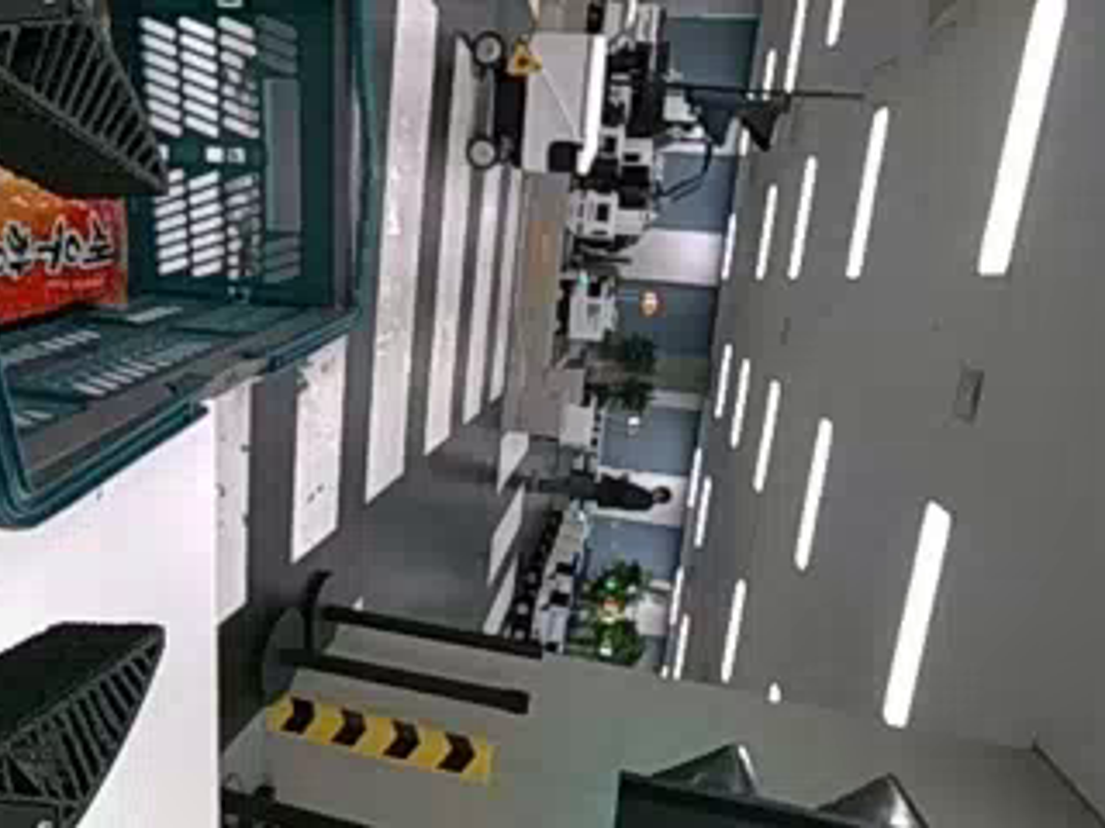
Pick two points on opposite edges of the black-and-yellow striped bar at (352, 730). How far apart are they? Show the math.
Real size: about 77.5 cm
Edge pixels: (272, 711), (490, 763)
Apparent size = sqrt((490 - 272)^2 + (763 - 711)^2) = 224 px
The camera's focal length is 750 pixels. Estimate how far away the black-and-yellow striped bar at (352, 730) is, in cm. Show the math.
Depth = focal length * real size / apparent size = 750 * 77.5 / 224 = 259.5 cm
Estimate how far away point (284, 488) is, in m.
2.52
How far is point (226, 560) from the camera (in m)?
2.19
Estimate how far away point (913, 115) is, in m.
4.94
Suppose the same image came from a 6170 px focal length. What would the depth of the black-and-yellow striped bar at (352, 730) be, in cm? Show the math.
Depth = focal length * real size / apparent size = 6170 * 77.5 / 224 = 2134.7 cm
